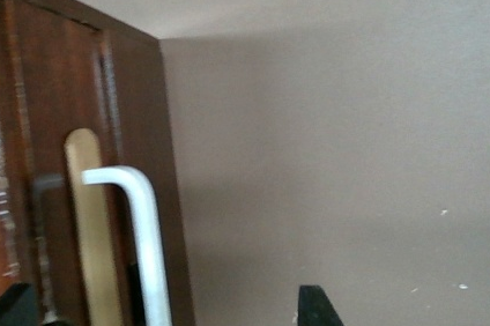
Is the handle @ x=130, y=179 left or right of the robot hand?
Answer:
Left
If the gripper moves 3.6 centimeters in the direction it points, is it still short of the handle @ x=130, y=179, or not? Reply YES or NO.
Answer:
YES
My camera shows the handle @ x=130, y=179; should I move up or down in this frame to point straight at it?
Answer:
Up
